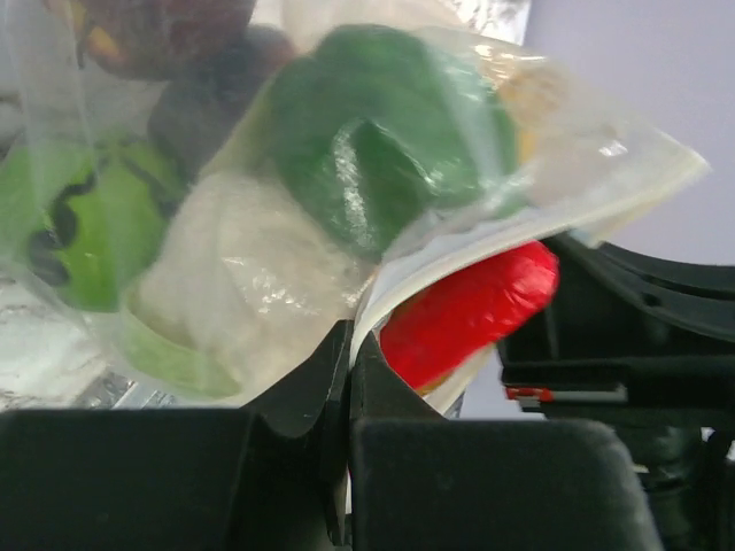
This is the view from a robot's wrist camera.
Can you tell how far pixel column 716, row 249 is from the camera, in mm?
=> The depth is 680 millimeters.
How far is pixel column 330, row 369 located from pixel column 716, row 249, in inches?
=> Looks like 31.2 inches.
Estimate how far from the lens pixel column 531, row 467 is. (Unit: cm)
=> That's 3.2 centimeters.
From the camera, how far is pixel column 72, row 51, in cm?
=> 20.4 centimeters from the camera.
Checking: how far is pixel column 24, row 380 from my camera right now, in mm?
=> I'd say 228 millimeters.
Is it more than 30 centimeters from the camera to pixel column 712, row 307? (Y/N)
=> N
